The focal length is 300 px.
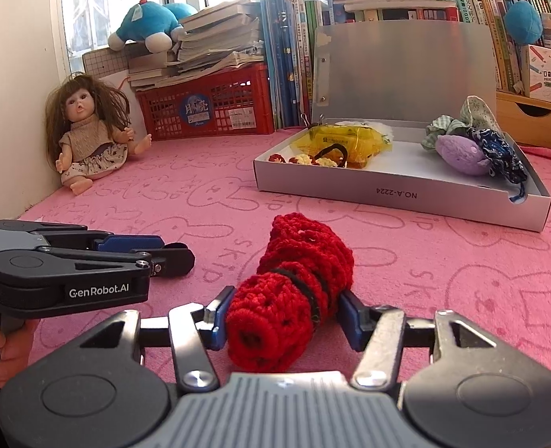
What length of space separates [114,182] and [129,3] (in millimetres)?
594

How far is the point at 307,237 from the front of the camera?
0.141m

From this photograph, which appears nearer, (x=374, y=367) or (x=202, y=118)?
(x=374, y=367)

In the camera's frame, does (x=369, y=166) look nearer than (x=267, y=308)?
No

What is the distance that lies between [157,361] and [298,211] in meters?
0.181

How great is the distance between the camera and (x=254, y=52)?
0.485 meters

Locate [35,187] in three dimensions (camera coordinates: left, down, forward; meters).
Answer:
(0.508, -0.075, 0.470)

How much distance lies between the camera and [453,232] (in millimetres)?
211

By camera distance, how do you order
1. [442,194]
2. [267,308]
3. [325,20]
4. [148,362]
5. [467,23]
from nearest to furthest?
1. [267,308]
2. [148,362]
3. [442,194]
4. [467,23]
5. [325,20]

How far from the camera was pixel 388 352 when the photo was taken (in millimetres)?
67

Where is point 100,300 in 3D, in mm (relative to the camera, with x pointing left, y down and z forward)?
(84, 37, 121)

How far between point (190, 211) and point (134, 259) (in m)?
0.163

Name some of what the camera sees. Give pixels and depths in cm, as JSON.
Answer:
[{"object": "red crocheted roll", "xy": [290, 295], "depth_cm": 11.3}, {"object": "doll", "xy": [90, 132], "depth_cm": 50.1}]

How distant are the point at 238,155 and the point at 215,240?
0.240m

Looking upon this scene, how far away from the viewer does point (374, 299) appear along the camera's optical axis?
17.0 cm

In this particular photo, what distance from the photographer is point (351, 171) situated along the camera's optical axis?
10.20 inches

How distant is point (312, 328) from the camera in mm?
115

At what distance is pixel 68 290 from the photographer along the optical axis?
0.345ft
